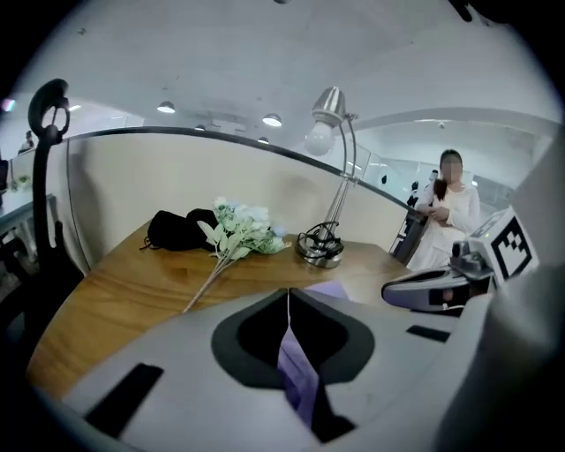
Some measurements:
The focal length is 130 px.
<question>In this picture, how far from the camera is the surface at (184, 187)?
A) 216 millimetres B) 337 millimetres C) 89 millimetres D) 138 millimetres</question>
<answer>B</answer>
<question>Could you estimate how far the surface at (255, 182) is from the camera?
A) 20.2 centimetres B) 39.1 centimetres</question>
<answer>B</answer>
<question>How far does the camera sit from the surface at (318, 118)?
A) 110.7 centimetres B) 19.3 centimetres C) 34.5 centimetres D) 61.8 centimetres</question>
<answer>B</answer>
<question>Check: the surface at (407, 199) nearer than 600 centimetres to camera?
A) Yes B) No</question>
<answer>A</answer>
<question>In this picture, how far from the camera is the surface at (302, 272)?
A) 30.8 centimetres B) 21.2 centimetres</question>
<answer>A</answer>
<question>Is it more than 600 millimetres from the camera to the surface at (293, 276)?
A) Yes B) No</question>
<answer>B</answer>
